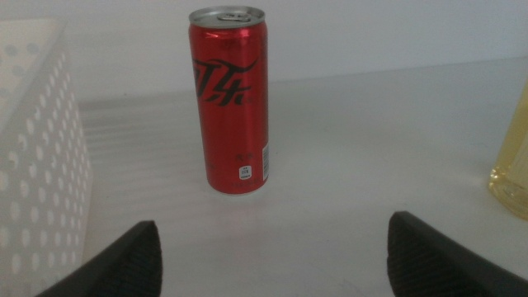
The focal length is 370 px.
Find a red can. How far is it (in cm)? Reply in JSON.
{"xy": [228, 31], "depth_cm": 24.3}
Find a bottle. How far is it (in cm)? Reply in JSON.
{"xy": [508, 178], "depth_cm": 31.6}
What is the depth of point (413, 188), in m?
0.340
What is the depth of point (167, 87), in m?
0.505
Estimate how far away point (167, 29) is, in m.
0.465
